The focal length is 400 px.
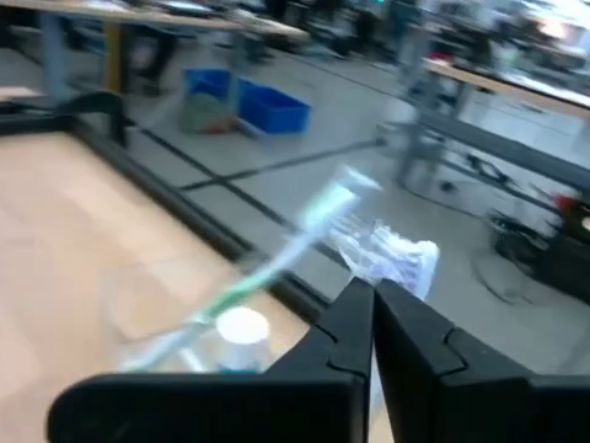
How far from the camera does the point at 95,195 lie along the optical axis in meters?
0.45

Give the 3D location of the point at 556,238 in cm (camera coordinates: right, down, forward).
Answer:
(133.3, 8.4, 191.3)

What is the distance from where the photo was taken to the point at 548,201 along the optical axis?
225.9 centimetres

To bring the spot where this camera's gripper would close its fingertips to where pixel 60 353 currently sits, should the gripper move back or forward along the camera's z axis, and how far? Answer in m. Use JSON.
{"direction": "forward", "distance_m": 0.167}

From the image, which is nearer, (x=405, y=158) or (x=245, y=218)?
(x=245, y=218)

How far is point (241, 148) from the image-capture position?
2.81m

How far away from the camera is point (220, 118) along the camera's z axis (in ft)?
9.92

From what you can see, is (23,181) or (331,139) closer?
(23,181)

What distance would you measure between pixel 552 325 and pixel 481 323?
1.213 ft

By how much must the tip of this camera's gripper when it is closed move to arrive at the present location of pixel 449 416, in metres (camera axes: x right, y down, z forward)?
(0.000, 0.007, -0.055)

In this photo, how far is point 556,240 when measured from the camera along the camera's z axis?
191.5cm

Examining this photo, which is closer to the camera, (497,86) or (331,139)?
(497,86)

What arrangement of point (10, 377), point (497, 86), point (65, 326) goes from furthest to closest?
point (497, 86), point (65, 326), point (10, 377)

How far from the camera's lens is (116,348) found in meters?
0.28

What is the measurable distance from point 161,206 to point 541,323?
6.000 feet

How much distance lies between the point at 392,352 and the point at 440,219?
248.8 centimetres

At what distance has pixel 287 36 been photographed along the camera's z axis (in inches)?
104.88

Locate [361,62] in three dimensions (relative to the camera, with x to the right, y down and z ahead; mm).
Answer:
(874, -2058, 5104)

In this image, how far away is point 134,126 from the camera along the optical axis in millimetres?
2815

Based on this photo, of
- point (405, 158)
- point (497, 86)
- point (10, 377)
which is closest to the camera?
point (10, 377)

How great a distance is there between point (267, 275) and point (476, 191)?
302.5cm

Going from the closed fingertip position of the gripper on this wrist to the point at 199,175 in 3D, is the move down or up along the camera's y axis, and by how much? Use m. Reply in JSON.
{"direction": "up", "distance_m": 0.284}

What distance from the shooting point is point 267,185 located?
2392 mm

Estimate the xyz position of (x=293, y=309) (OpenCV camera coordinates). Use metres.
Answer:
(-0.001, 0.075, 0.343)

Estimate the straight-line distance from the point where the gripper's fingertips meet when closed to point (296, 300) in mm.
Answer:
239

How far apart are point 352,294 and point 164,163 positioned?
247.9cm

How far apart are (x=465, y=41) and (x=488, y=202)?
1.10 metres
